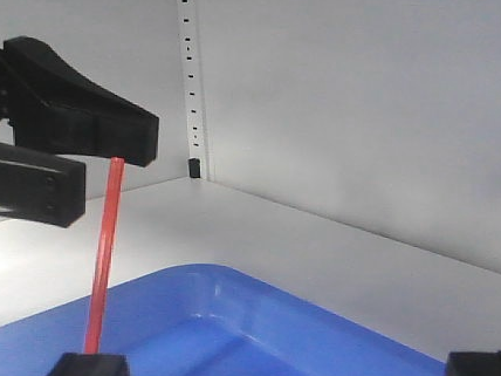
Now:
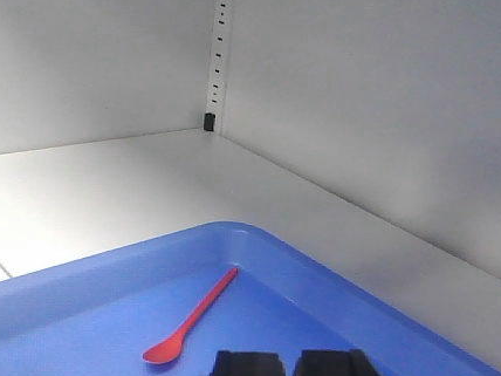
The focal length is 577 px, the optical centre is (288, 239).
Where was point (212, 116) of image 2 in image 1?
[196, 161]
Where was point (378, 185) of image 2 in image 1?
[387, 202]
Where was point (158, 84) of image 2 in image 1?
hidden
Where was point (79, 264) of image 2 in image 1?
out of view
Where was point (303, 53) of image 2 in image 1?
[278, 68]
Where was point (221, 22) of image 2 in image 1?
[189, 58]
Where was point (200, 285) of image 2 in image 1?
[156, 350]
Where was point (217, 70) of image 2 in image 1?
[193, 111]
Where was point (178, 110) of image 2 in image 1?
[158, 161]
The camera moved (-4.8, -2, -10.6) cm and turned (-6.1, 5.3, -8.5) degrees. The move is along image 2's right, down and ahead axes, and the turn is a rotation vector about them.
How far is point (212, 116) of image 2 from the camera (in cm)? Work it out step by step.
Match in image 1: (196, 161)
Lens distortion: small
Corrected for the turn = (196, 161) rotated by (6.1, -5.3, 8.5) degrees = (156, 78)
Parallax in x = 156 - 212 = -56 px
Pixels from centre = 156 - 288 = -132 px
Depth = (focal length · move right - pixels from centre · move ahead) / parallax = (577 · (-4.8) - (-132) · (-10.6)) / (-56) = (-2769.6 - 1399.2) / (-56) = -4168.8 / (-56) = 74.4 cm
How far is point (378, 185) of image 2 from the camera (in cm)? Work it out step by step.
Match in image 1: (387, 202)
Lens distortion: small
Corrected for the turn = (387, 202) rotated by (6.1, -5.3, 8.5) degrees = (343, 152)
Parallax in x = 343 - 378 = -35 px
Pixels from centre = 343 - 288 = 55 px
Depth = (focal length · move right - pixels from centre · move ahead) / parallax = (577 · (-4.8) - 55 · (-10.6)) / (-35) = (-2769.6 - (-583)) / (-35) = -2186.6 / (-35) = 62.5 cm
